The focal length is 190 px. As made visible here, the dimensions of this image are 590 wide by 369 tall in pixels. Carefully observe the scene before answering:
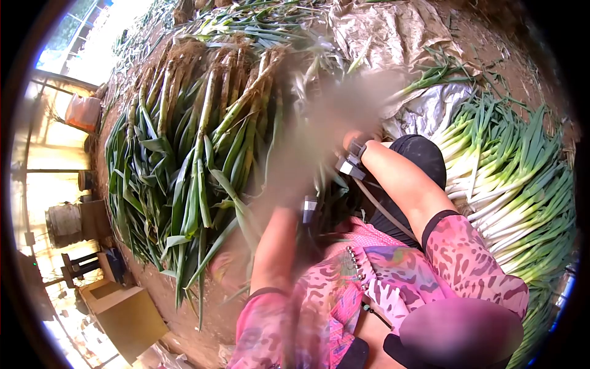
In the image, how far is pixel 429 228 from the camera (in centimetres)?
22.1

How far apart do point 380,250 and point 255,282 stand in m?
0.238

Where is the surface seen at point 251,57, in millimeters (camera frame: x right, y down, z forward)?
(-201, -541, 644)

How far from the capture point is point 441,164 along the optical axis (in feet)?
1.089

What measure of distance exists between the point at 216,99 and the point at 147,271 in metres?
1.765

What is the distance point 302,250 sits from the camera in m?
0.458

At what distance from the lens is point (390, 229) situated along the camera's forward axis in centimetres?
40.9

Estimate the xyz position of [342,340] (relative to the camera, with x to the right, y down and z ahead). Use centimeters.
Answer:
(4.7, 16.7, 15.0)

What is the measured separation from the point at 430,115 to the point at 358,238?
812mm

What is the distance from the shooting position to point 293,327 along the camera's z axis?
19.1 centimetres

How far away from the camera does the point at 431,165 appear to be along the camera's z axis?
31.8 centimetres

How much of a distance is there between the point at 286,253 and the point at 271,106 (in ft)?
1.514

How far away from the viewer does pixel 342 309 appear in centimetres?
19.8

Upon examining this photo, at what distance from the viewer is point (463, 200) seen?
50.2 centimetres

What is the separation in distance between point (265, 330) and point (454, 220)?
0.297 meters

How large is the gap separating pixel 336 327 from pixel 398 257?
148mm

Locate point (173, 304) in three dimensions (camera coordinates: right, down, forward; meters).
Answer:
(-1.155, 1.087, 1.185)

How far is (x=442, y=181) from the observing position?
0.325 meters
